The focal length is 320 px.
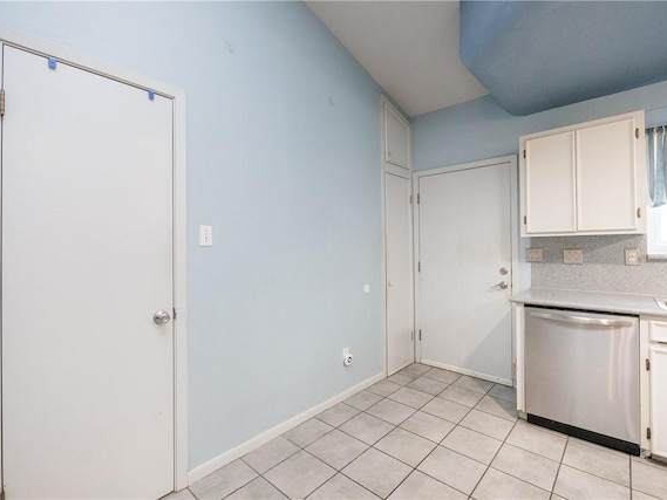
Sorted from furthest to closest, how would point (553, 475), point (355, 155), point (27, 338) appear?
point (355, 155) → point (553, 475) → point (27, 338)

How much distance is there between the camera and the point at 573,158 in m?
2.25

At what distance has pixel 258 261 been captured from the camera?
2115 millimetres

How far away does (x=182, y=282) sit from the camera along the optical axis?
5.73 feet

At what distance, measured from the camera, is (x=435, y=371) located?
10.8 ft

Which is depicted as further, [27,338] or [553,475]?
[553,475]

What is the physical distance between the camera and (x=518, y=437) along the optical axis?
6.83ft

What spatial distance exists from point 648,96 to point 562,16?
125 centimetres

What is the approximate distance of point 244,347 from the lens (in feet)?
6.68

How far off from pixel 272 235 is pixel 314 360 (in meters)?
1.03

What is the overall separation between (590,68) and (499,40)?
0.73m

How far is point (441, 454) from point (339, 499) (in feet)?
2.28

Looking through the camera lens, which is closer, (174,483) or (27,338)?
(27,338)

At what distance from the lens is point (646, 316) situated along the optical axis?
1.80 metres

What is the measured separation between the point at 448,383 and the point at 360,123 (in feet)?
8.35

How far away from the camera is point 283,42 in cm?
229

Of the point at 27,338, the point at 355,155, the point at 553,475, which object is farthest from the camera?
the point at 355,155

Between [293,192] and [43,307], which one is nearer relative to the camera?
[43,307]

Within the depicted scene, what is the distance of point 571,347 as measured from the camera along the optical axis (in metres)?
2.02

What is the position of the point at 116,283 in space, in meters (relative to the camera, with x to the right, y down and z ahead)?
(-1.01, 0.16, 1.54)

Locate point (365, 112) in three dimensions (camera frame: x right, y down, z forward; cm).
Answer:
(30, -127, 299)

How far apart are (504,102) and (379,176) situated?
120 centimetres

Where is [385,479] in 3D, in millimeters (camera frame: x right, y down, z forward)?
(284, 1250, 1750)
